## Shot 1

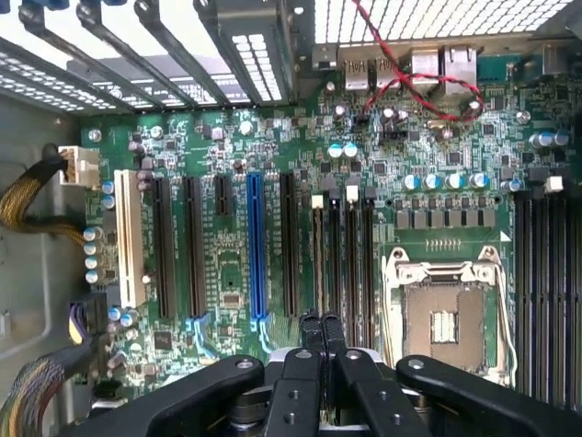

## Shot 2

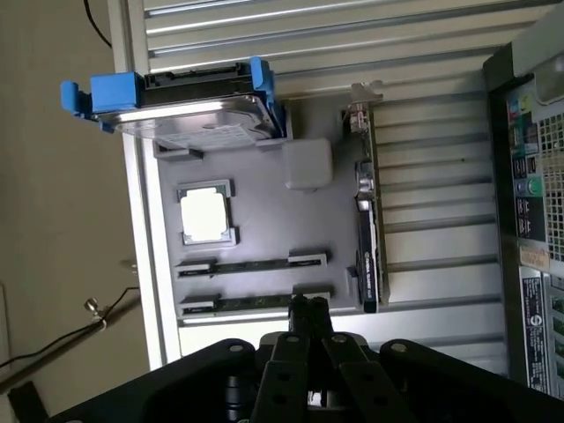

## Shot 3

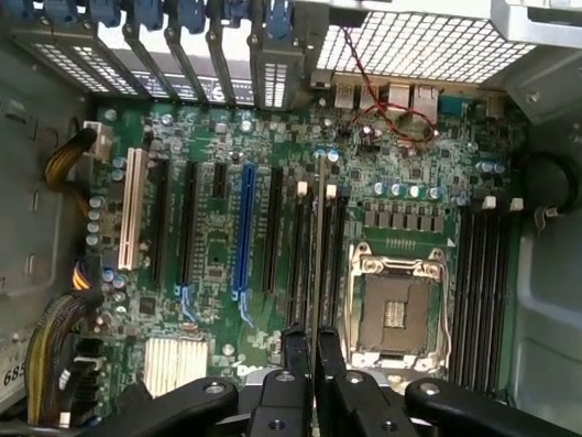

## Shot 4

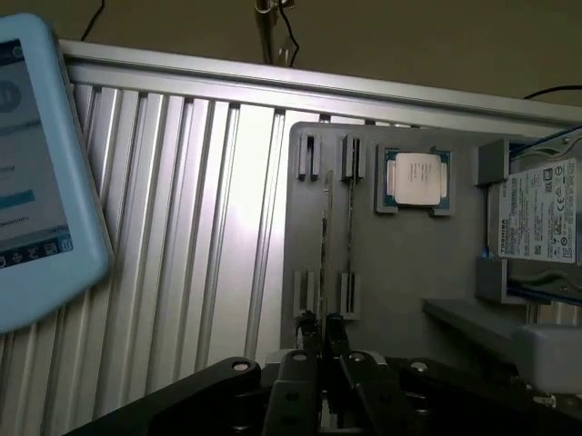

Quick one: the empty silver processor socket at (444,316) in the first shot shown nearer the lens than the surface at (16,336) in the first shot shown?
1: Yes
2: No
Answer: 2
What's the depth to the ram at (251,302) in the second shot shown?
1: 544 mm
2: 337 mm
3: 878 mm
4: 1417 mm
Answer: 2
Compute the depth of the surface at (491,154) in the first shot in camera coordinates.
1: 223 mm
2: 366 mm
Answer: 1
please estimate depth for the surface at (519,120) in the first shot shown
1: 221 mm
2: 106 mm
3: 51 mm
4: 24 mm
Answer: 1
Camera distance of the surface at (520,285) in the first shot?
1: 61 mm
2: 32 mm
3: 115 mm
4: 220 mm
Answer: 4
